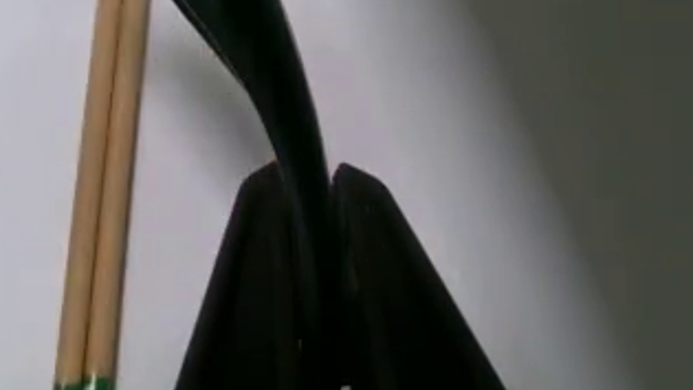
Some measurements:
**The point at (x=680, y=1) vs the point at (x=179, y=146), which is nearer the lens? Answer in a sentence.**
Out of the point at (x=680, y=1) and the point at (x=179, y=146), closest to the camera is the point at (x=179, y=146).

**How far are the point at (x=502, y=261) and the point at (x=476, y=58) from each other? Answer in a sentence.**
From the point at (x=502, y=261) to the point at (x=476, y=58) it is 5 cm.

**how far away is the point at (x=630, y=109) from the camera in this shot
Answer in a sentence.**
The point at (x=630, y=109) appears at a camera distance of 19 cm.

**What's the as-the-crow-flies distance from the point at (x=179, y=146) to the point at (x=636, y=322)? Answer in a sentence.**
Measured in 3D, the distance from the point at (x=179, y=146) to the point at (x=636, y=322) is 12 cm.

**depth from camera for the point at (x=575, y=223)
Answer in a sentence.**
The camera sees the point at (x=575, y=223) at a depth of 19 cm.

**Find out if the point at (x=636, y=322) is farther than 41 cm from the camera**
No.

